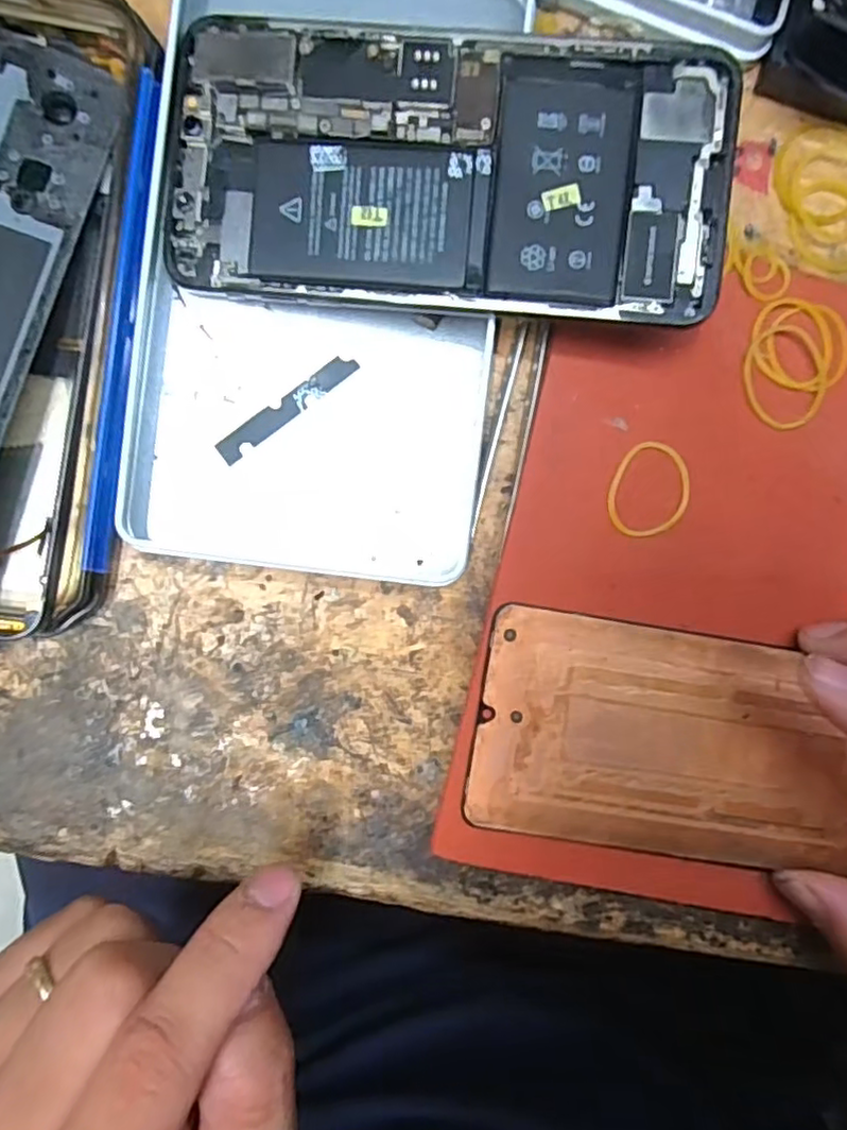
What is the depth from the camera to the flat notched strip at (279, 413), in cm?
20.1
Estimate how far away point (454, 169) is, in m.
0.187
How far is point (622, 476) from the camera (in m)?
0.207
